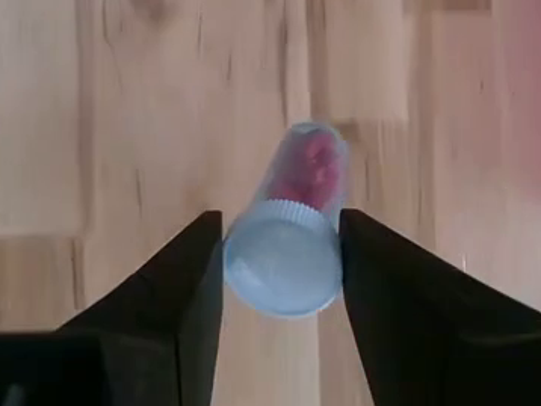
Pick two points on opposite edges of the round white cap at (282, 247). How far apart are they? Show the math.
Physical size ~ 2.6 cm
Edges: (282, 201), (282, 316)
Size in the image = 316 - 201 = 115 px
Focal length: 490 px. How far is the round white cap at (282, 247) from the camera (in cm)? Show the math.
Distance = focal length * physical size / size in the image = 490 * 2.6 / 115 = 11.1 cm
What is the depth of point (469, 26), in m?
0.22
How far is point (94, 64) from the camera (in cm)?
19.3
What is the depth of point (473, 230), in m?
0.21
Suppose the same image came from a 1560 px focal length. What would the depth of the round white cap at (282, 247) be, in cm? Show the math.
Distance = focal length * physical size / size in the image = 1560 * 2.6 / 115 = 35.3 cm
